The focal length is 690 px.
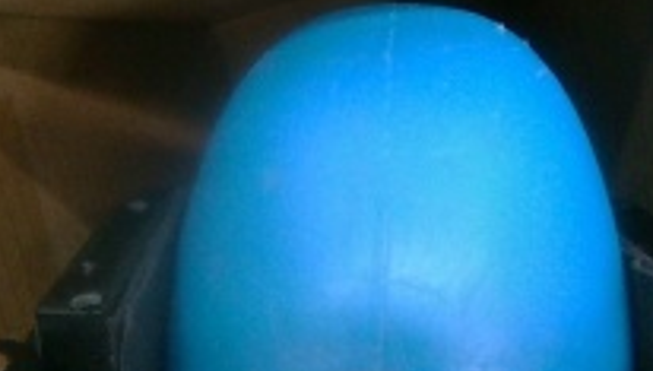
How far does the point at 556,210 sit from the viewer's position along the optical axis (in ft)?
0.25

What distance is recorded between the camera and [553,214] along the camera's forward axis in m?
0.08

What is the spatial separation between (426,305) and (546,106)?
0.099 feet

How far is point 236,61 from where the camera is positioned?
0.22 m

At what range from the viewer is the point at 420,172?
74 millimetres

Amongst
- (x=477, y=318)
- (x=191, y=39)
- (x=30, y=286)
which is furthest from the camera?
(x=191, y=39)

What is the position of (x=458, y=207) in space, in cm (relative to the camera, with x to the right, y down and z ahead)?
(1.4, 0.2, 7.3)

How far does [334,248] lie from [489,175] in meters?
0.02

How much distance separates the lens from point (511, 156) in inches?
3.02

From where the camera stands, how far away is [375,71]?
81 millimetres

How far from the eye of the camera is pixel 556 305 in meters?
0.07

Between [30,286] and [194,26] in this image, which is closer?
[30,286]

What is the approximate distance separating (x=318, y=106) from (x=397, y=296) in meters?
0.02

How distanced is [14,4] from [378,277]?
0.207ft

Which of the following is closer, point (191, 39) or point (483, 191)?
point (483, 191)

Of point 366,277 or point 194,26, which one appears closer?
point 366,277

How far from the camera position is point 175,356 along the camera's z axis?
0.08 metres

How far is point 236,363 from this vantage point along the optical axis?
0.241 ft

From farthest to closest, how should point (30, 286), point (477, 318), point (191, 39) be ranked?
point (191, 39) > point (30, 286) > point (477, 318)

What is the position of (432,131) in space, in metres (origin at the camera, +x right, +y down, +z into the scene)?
(0.012, -0.006, 0.076)

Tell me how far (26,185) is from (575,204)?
7.6 centimetres

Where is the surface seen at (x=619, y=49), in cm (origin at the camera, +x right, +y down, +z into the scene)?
(4.4, -2.0, 10.5)
